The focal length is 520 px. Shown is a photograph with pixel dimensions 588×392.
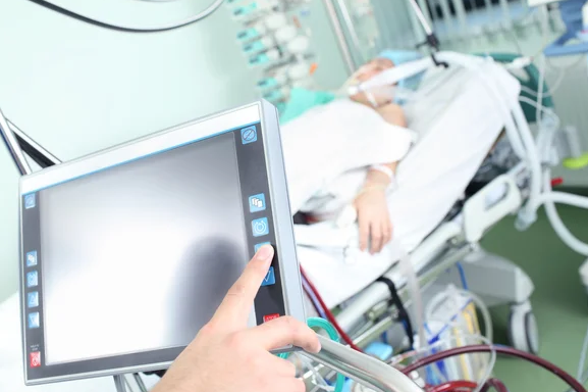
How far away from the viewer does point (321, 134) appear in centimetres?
146

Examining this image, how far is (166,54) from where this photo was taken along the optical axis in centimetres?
206

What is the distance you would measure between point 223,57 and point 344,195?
3.71ft

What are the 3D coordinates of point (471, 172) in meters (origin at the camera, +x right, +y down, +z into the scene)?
(0.50, -0.07, 1.47)

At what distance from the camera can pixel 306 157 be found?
4.62 feet

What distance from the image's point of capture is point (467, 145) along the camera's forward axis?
1463 millimetres

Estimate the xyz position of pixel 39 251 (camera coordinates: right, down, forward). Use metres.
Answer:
(-0.37, 0.08, 0.75)

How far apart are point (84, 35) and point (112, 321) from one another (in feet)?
4.71

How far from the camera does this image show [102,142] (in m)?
1.85

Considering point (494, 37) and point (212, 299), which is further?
point (494, 37)

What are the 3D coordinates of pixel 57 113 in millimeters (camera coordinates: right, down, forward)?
(-781, -271, 1728)

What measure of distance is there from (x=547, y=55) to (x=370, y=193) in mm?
527

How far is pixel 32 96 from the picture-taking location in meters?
1.68

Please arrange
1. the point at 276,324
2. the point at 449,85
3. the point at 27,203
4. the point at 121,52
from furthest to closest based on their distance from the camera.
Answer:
the point at 121,52 > the point at 449,85 > the point at 27,203 > the point at 276,324

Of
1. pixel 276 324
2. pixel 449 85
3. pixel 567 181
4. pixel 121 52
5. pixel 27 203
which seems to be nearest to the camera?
pixel 276 324

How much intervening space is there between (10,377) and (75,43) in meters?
1.25

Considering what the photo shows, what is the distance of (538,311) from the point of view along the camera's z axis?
181 cm

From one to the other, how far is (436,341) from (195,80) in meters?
1.39

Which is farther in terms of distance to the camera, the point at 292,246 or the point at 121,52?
the point at 121,52

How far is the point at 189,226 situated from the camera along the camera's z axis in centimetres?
64

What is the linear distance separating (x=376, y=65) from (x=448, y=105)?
33 centimetres

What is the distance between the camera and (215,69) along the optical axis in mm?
2233

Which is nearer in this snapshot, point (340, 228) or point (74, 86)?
point (340, 228)
